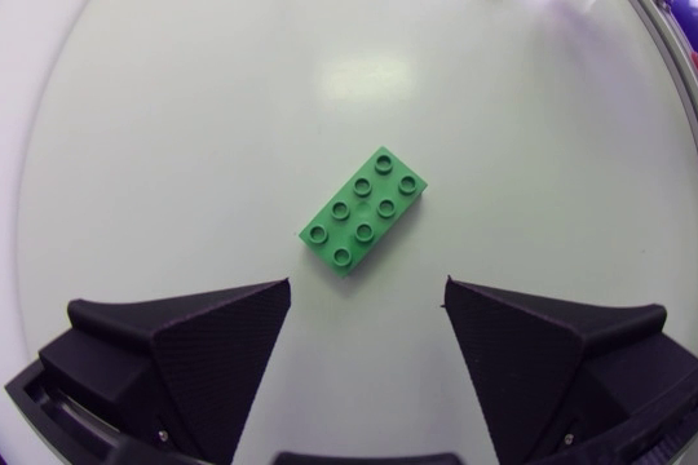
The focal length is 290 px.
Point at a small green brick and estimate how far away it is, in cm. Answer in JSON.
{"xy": [383, 189], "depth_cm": 14.5}
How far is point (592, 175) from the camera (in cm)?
16.5
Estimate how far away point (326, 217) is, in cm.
14.3
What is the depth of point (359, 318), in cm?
15.6
